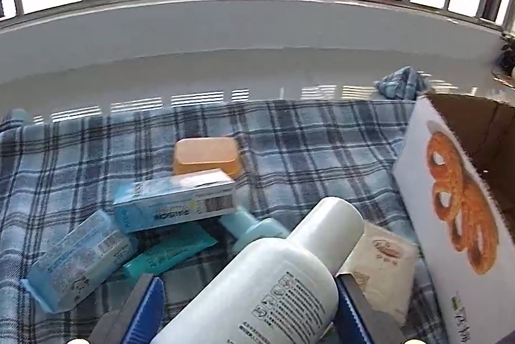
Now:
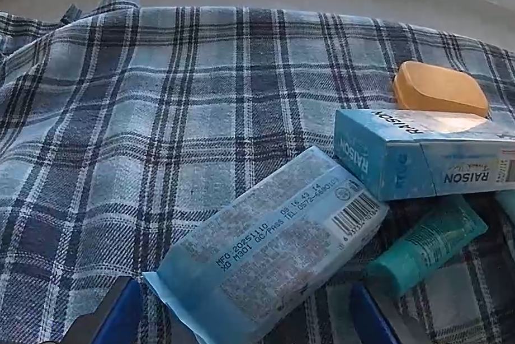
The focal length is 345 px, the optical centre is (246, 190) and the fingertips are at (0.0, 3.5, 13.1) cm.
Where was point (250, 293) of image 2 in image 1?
[58, 282]
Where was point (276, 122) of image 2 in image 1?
[94, 197]
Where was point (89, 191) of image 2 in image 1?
out of view
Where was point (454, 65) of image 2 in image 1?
[236, 128]
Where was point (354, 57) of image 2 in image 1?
[153, 142]
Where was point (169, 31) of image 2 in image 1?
[41, 142]
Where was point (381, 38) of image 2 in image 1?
[177, 122]
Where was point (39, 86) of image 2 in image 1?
out of view
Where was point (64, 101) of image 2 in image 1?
out of view
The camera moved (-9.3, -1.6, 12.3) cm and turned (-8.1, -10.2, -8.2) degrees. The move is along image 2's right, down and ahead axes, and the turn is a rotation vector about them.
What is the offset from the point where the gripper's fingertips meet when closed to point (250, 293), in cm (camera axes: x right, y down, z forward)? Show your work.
Same point in image 1: (58, 282)
Lens distortion: too large to triangulate
Depth ≈ 9.7 cm
Right of the camera = (x - centre x) × depth / focal length = (250 - 246) × 9.7 / 345 = 0.1 cm
Down from the camera = (y - centre y) × depth / focal length = (293 - 190) × 9.7 / 345 = 2.9 cm
Offset = (right, down, depth) - fingertips = (0.1, 2.9, 9.7) - (0.0, 3.5, 13.1) = (0.1, -0.6, -3.4) cm
Between the fingers? maybe
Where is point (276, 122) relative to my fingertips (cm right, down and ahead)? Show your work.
Same point in image 1: (94, 197)
Lens distortion: too large to triangulate
Depth ≈ 17.1 cm
Right of the camera = (x - centre x) × depth / focal length = (276 - 246) × 17.1 / 345 = 1.5 cm
Down from the camera = (y - centre y) × depth / focal length = (122 - 190) × 17.1 / 345 = -3.4 cm
Offset = (right, down, depth) - fingertips = (1.5, -3.4, 17.1) - (0.0, 3.5, 13.1) = (1.5, -6.9, 4.0) cm
Between the fingers? no
